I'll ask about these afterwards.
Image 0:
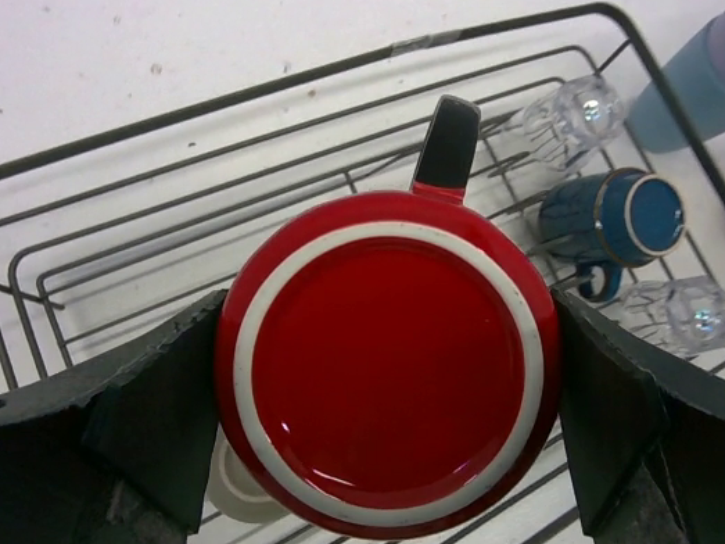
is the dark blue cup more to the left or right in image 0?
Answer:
Right
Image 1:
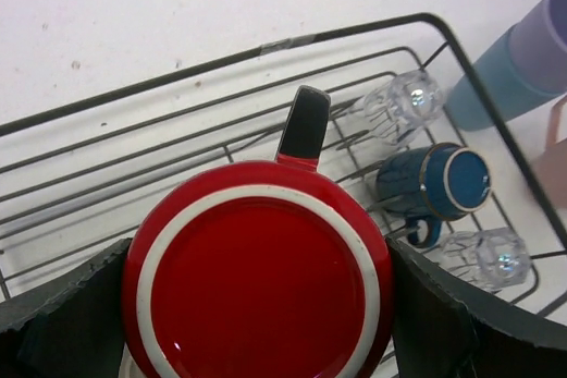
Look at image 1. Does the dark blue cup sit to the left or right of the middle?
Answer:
Right
